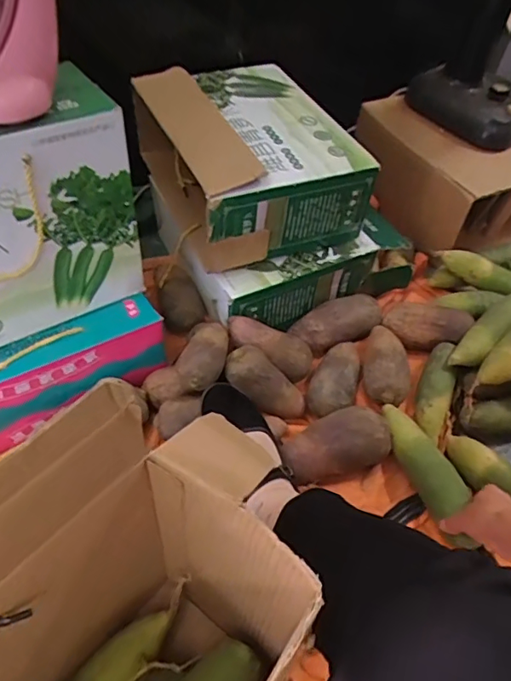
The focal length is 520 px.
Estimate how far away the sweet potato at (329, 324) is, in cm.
85.9
